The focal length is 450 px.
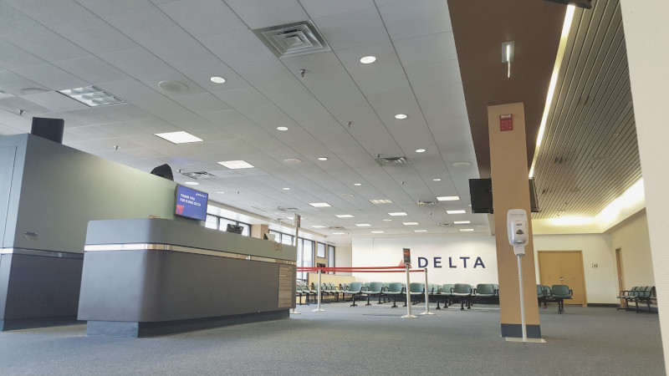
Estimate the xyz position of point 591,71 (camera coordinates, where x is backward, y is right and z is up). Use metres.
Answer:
(-5.63, 3.20, 1.45)

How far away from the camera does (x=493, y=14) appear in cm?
411

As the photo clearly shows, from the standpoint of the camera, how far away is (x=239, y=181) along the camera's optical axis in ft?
40.4

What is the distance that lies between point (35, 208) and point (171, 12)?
3.67 m

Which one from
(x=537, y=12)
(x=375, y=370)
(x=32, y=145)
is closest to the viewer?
(x=375, y=370)

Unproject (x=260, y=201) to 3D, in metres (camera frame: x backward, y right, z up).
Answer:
(-15.09, -2.47, -0.46)

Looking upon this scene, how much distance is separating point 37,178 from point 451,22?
5880 millimetres

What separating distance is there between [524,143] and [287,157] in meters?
5.35

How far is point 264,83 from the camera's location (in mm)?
6305

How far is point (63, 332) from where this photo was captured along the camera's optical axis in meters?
5.25

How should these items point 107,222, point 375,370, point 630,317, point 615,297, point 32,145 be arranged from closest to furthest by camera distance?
1. point 375,370
2. point 107,222
3. point 32,145
4. point 630,317
5. point 615,297

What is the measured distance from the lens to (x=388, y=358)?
11.7 ft

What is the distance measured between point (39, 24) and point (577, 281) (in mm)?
19605

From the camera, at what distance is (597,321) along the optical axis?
8.98 metres

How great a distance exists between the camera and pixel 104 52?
5.49 meters

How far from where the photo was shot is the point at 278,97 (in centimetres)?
673

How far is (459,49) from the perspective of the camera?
481 centimetres

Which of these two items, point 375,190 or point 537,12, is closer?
point 537,12

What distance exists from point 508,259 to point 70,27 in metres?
5.68

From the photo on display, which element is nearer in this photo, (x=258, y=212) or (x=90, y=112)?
(x=90, y=112)

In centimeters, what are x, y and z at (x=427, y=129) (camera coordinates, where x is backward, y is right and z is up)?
(-804, 166, 105)

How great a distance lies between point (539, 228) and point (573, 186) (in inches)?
278

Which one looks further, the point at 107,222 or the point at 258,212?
the point at 258,212
